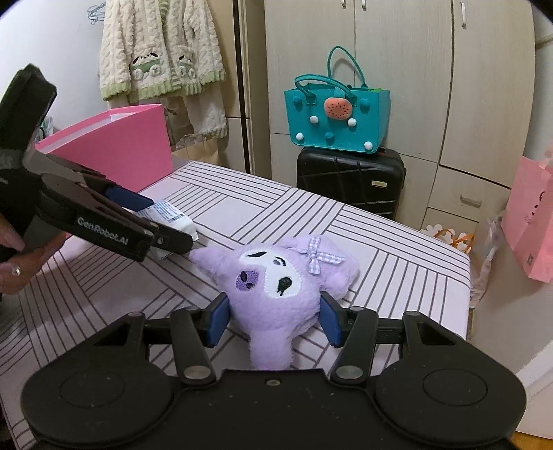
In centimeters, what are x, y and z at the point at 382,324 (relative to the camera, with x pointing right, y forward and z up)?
(4.4, 9.2, -3.4)

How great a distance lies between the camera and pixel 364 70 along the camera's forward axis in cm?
69.9

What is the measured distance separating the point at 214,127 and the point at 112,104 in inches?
20.74

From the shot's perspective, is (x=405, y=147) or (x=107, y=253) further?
(x=405, y=147)

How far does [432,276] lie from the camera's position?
187 mm

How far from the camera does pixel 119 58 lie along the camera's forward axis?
62.6 centimetres

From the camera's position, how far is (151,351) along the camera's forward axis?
0.466 feet

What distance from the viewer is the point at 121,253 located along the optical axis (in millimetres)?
135

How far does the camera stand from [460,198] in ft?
2.564

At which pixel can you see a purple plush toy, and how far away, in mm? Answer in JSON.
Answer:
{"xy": [276, 280], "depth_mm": 143}

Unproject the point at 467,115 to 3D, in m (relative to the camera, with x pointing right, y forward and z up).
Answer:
(0.656, 0.607, 0.418)

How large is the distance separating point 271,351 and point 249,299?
3.1 cm

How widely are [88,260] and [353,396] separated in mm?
260

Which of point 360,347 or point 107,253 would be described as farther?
point 107,253

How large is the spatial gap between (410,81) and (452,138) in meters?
0.241

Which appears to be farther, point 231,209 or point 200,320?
point 231,209

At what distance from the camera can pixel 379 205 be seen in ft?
2.458

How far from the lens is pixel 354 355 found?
0.067 metres
